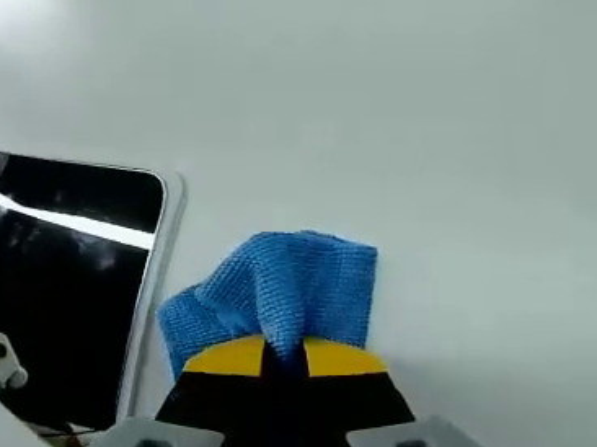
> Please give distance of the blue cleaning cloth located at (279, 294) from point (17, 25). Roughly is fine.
I get 18 in.
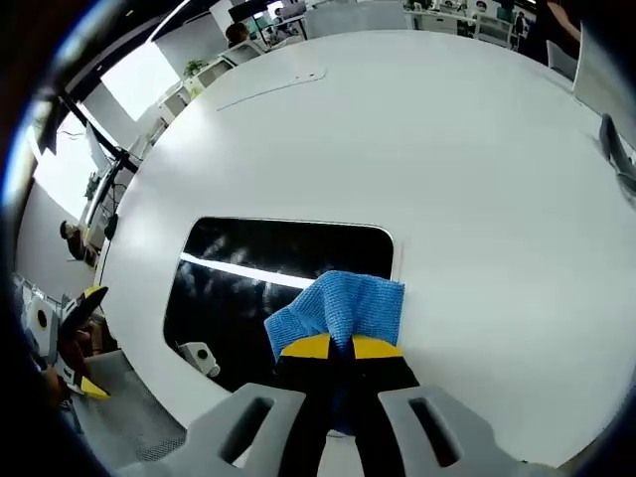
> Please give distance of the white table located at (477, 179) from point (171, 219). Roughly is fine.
I get 16 in.
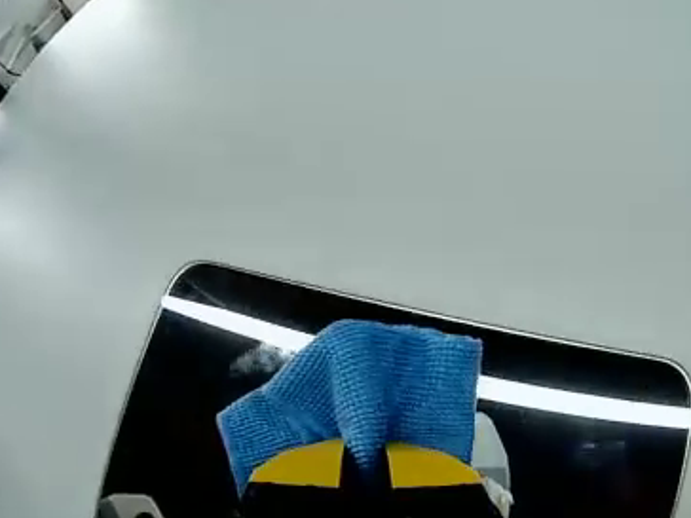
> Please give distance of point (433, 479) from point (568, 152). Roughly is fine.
I get 6 in.
